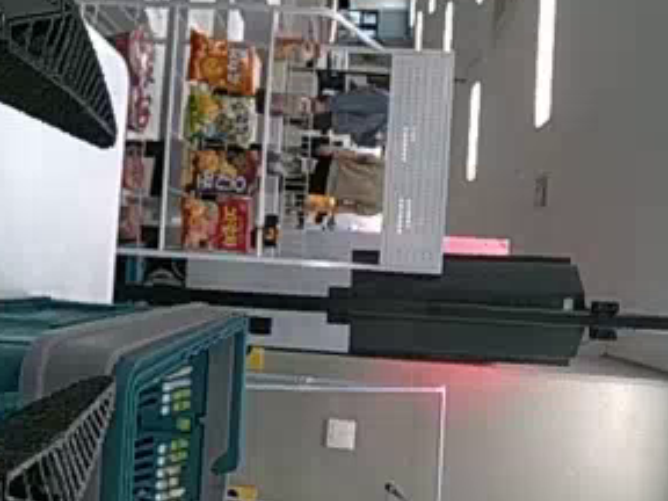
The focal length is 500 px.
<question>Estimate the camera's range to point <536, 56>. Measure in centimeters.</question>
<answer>480.7 centimeters</answer>
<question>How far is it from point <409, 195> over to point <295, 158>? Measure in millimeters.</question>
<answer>413 millimeters</answer>
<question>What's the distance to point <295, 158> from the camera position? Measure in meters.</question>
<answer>1.385 meters</answer>
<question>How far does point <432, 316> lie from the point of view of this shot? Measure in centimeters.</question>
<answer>152.0 centimeters</answer>
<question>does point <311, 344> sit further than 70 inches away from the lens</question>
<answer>Yes</answer>
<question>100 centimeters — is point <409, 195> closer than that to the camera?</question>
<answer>No</answer>
